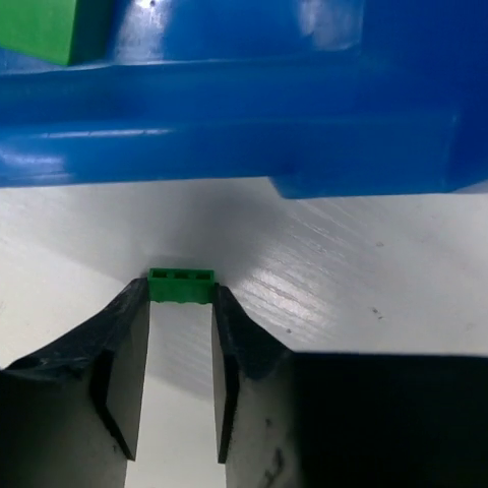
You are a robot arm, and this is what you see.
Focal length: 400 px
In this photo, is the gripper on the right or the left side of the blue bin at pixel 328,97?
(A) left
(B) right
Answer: (A) left
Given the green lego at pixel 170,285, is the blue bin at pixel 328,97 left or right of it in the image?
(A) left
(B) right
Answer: (B) right
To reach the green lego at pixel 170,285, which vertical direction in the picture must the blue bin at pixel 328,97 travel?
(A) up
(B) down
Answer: (B) down
